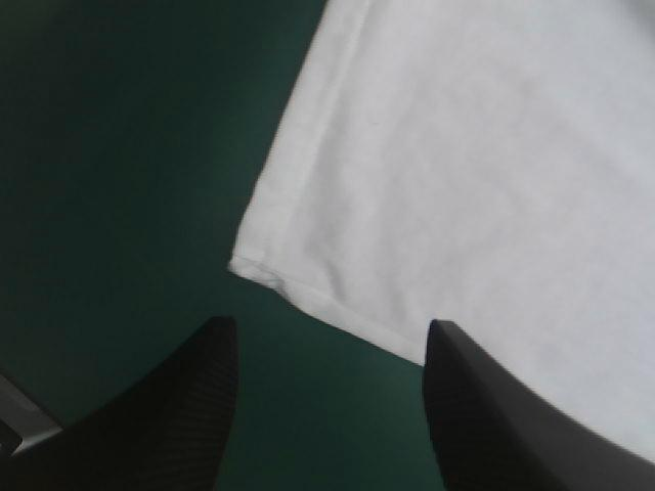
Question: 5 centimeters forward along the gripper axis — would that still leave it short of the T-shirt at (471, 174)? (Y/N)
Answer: Y

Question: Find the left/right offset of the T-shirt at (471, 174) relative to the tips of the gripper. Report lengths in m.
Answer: right: 0.061 meters

